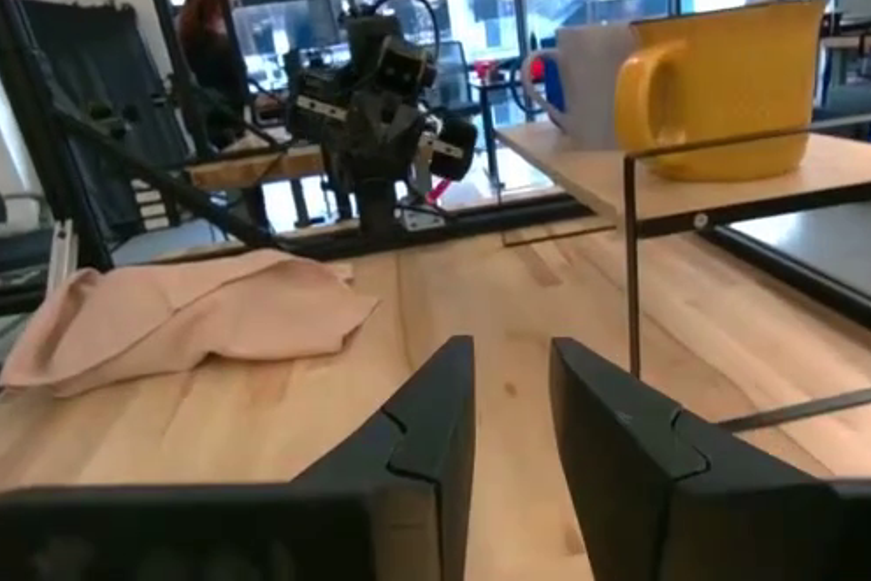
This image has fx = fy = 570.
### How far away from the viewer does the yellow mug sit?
32.5 cm

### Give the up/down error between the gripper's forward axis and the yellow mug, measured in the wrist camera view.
4.3 cm up

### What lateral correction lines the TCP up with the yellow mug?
12.9 cm to the right

